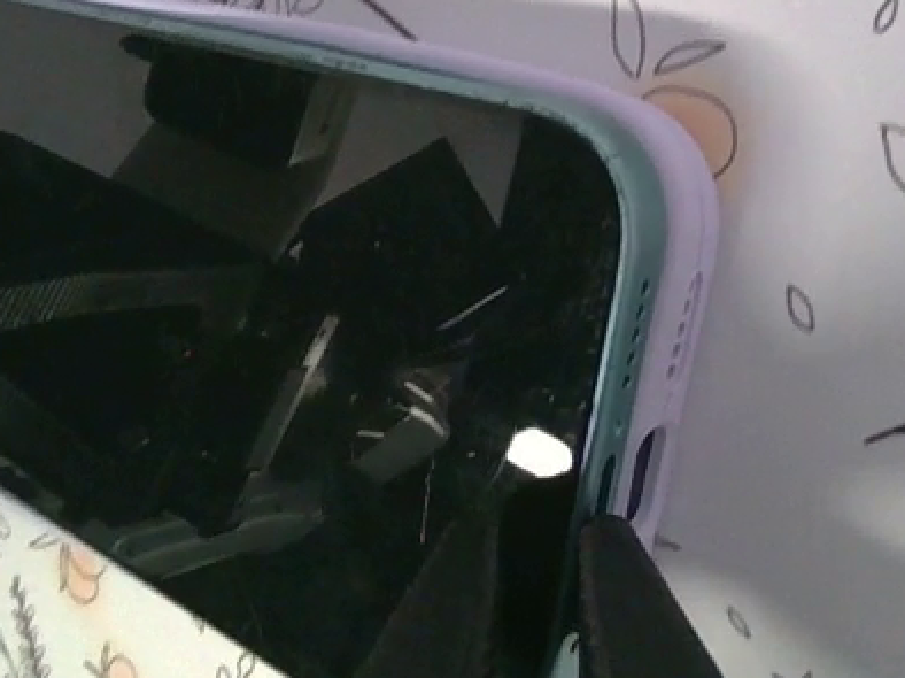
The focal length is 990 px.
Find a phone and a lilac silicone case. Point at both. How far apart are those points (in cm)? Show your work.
Phone: at (272, 265), depth ≈ 11.8 cm
Lilac silicone case: at (658, 164), depth ≈ 9.8 cm
Offset across the image ≈ 4.5 cm
Depth offset = 11.8 − 9.8 = 2.0 cm
Straight-line distance = √(offset across the image² + depth offset²) = √(4.5² + 2.0²) = 4.9 cm
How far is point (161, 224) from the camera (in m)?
0.127
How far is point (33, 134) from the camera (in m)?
0.139
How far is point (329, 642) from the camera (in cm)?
11.8
